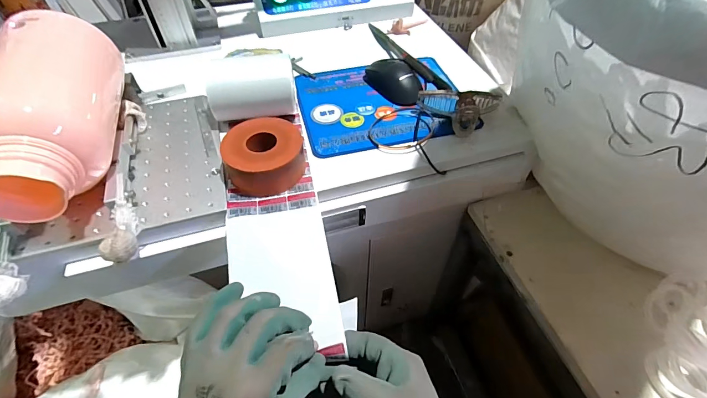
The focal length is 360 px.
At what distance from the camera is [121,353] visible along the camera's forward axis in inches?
28.54

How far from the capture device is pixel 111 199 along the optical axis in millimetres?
396

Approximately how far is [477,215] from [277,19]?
0.532 m

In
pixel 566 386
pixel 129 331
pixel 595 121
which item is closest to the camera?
pixel 595 121

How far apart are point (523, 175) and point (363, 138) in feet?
0.877

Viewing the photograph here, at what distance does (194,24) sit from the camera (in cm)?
70.7

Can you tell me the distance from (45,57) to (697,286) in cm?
84.8

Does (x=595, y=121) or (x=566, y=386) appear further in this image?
(x=566, y=386)

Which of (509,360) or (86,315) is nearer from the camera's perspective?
(509,360)

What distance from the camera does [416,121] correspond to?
0.533 m

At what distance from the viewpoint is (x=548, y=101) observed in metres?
0.379

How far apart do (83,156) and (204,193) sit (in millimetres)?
127

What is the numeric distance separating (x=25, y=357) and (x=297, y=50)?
3.170ft

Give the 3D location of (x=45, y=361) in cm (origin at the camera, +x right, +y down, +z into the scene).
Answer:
(-73.7, 38.8, 85.7)

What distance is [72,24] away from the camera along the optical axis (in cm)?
44.4

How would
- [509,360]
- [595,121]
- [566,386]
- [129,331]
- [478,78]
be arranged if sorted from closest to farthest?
[595,121] < [566,386] < [478,78] < [509,360] < [129,331]

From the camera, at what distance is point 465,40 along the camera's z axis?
3.463 ft

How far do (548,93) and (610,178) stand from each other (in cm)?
10.9

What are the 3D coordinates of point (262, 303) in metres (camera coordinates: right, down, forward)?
(-0.079, 0.092, 0.314)

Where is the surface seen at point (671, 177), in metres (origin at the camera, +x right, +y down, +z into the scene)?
(0.282, -0.019, 0.318)

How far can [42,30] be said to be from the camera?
0.412 m

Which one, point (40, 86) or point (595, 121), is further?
point (40, 86)

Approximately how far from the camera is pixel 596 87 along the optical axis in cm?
29.1
